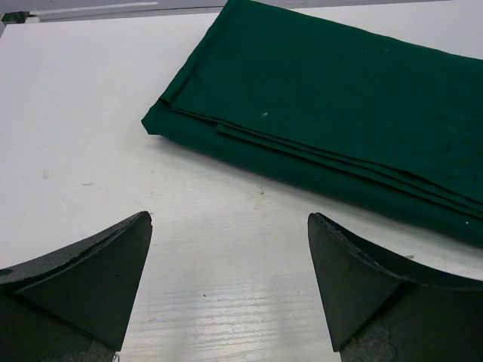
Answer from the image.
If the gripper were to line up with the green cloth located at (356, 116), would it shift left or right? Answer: Right.
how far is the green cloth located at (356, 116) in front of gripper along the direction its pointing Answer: 11.8 centimetres.
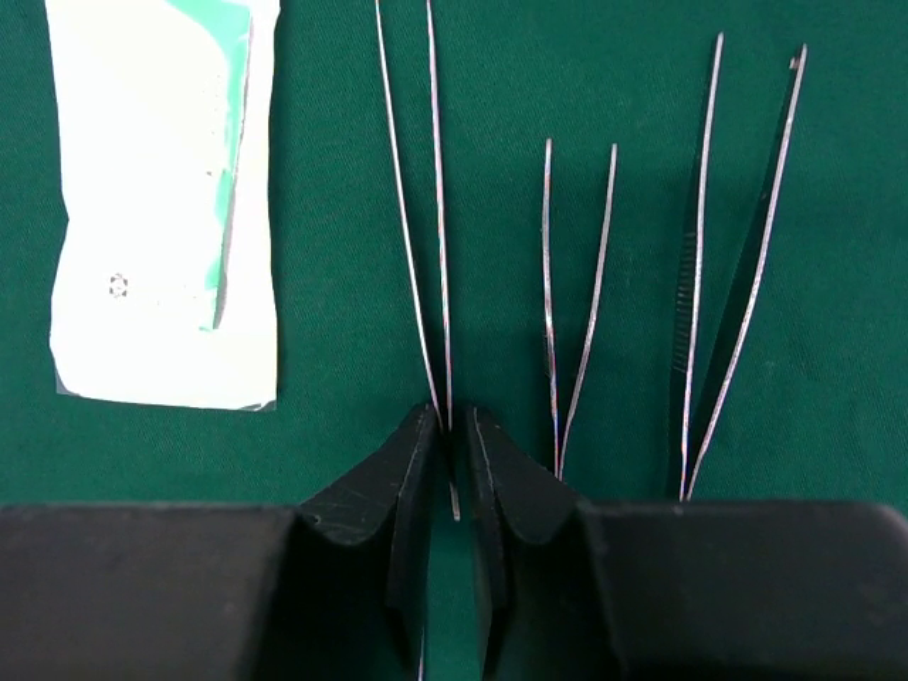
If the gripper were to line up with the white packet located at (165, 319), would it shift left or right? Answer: Left.
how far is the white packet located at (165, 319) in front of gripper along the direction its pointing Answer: 1.6 centimetres.
